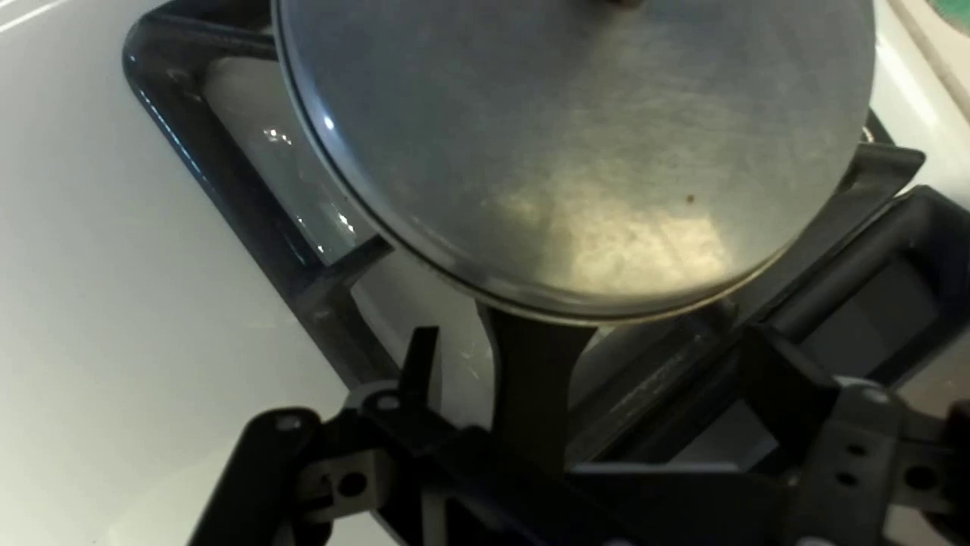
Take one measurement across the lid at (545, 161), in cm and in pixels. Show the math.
Actual size ≈ 13.0 cm
Endpoints: (325, 161), (849, 161)
Size in pixels = 849 - 325 = 524 px
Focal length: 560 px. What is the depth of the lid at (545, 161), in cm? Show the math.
Depth = focal length · actual size / size in pixels = 560 · 13.0 / 524 = 13.9 cm
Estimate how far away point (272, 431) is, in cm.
10.3
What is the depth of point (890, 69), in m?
0.270
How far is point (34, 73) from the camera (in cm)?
19.7
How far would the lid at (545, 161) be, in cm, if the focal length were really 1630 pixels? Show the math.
Depth = focal length · actual size / size in pixels = 1630 · 13.0 / 524 = 40.4 cm
